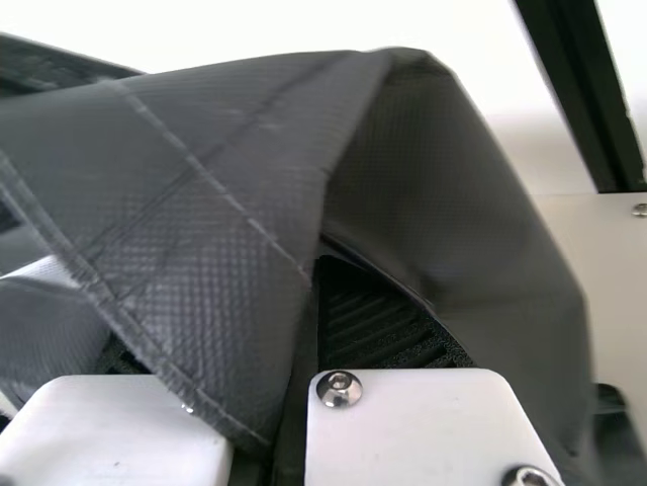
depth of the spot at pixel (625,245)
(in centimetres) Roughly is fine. Close to 32 centimetres.
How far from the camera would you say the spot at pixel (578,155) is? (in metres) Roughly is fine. Somewhere near 0.33 metres.
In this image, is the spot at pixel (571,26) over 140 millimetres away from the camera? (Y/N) Y.
